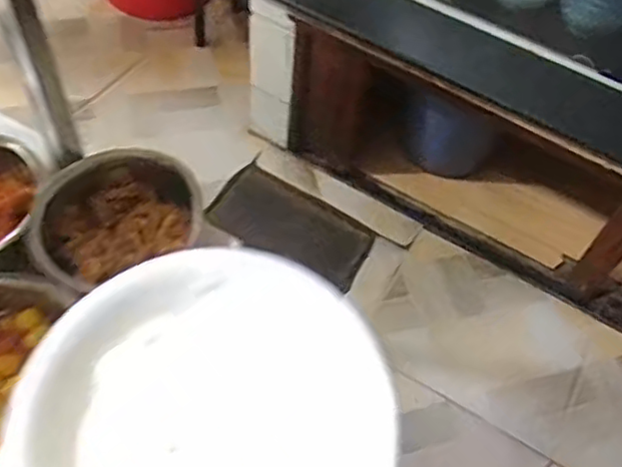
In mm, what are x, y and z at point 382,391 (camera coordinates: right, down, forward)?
(42, 90, 394)

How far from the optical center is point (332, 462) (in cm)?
39.6

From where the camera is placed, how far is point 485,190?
5.414 ft

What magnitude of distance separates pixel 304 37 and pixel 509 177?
0.624 meters

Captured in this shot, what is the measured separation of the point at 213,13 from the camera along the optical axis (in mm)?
1945

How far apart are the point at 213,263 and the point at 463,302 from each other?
3.982 feet

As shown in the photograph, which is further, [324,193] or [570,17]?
[324,193]

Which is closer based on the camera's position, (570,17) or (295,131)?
(570,17)

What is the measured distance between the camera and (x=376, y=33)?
5.192 feet

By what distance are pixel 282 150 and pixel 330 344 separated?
4.651 feet

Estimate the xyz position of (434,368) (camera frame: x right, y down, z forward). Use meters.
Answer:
(0.280, 0.299, 1.510)

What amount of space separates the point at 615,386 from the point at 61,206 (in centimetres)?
123.4

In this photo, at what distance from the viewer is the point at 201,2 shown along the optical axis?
1.922 meters

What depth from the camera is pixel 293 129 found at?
68.25 inches

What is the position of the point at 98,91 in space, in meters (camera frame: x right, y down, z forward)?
(-0.636, -0.432, 2.029)

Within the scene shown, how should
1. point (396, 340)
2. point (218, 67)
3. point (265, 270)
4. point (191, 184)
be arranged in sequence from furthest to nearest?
point (218, 67)
point (396, 340)
point (191, 184)
point (265, 270)

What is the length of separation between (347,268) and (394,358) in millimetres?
255

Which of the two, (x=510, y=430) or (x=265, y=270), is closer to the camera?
(x=265, y=270)

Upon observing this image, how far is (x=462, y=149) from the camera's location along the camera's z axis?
1645 millimetres

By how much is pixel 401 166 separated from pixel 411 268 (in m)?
0.269

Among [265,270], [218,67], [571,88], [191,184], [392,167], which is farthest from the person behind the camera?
[218,67]

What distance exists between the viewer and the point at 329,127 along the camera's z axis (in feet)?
5.580

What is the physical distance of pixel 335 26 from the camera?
4.572ft
